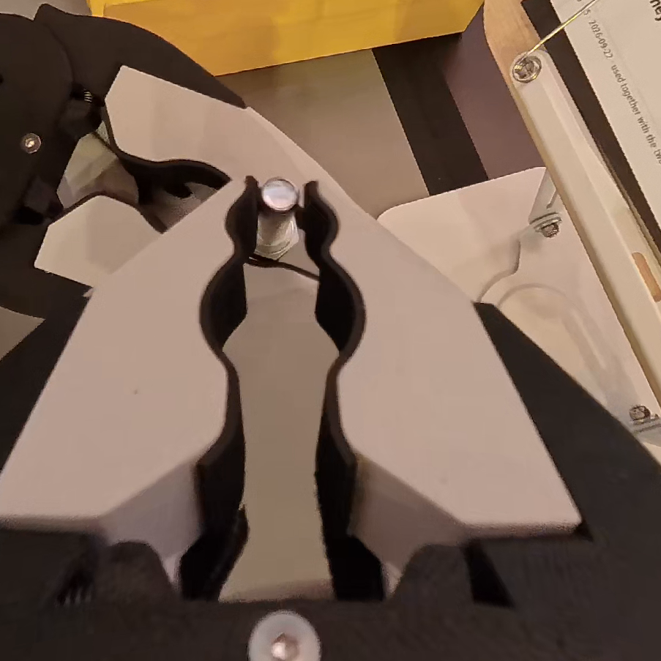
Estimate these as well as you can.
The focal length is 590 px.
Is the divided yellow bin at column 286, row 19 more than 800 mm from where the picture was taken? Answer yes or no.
no
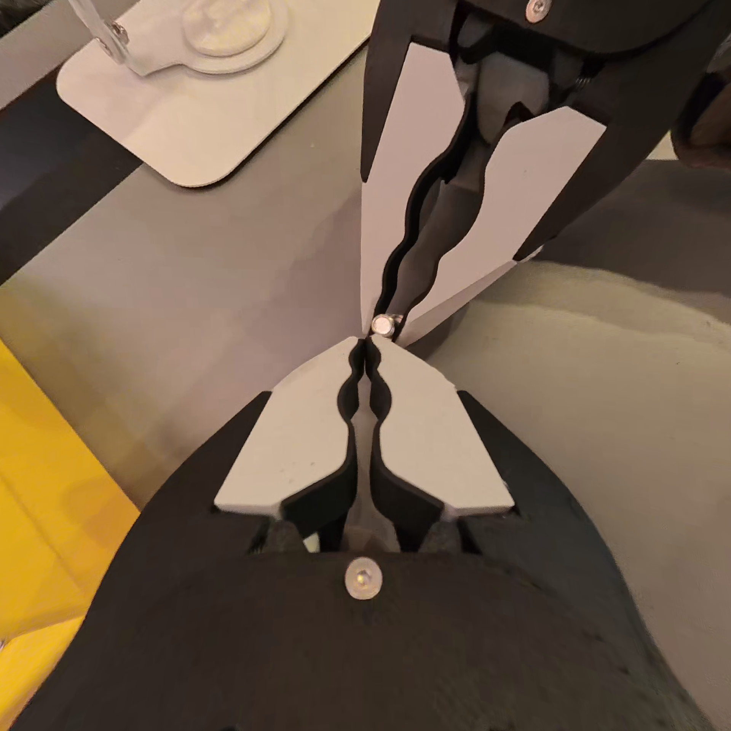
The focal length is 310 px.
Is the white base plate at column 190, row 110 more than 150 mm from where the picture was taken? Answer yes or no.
yes
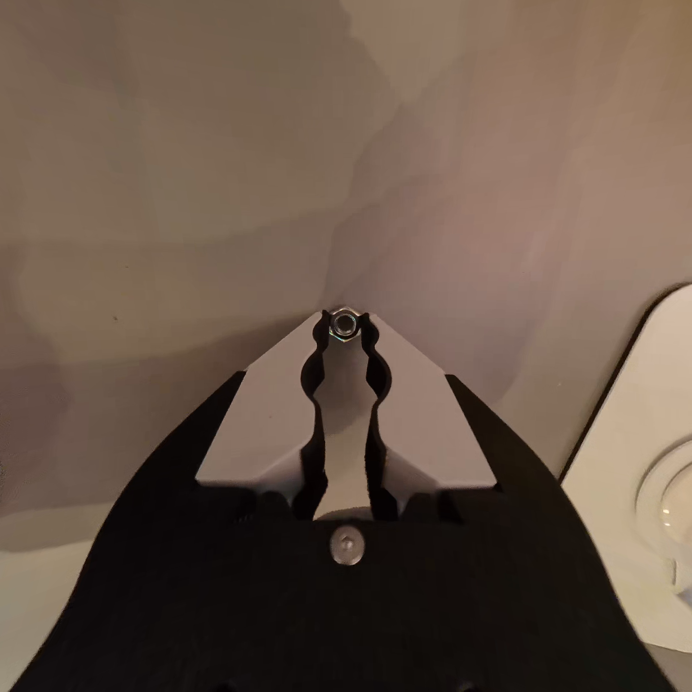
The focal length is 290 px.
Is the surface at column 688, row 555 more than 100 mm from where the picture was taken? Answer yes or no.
yes
